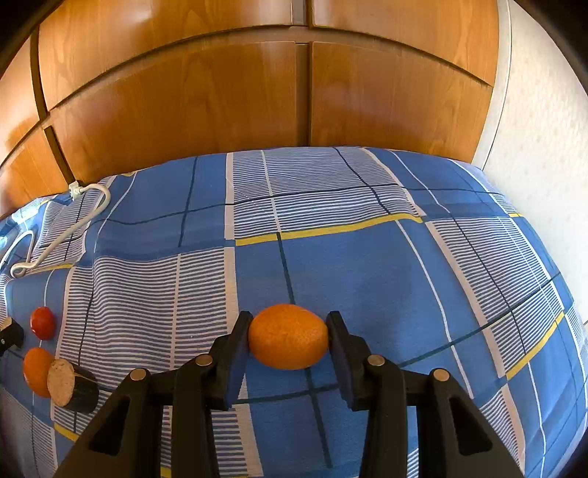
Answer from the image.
Relative to the camera, the orange at x=289, y=336 sits at a depth of 0.093 m.
Relative to the camera, the spot at pixel x=256, y=268 sits at a depth of 0.149 m.
Relative to the camera, the spot at pixel x=154, y=284 sits at a depth of 0.141 m.
Relative to the camera, the spot at pixel x=297, y=287 sits at a depth of 0.140 m.
Relative to the camera, the spot at pixel x=261, y=163 sits at a depth of 0.231 m.
